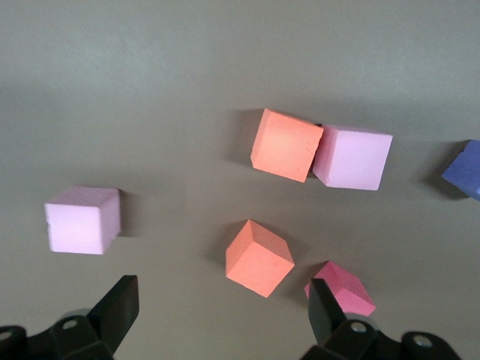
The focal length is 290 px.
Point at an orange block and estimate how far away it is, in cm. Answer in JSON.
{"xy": [259, 258], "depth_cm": 35.1}
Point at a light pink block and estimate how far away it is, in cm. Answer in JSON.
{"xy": [82, 214], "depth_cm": 32.5}
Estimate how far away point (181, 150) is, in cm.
36.6
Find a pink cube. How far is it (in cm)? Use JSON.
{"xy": [349, 292], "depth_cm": 37.2}
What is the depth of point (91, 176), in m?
0.374
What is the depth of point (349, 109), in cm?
35.6
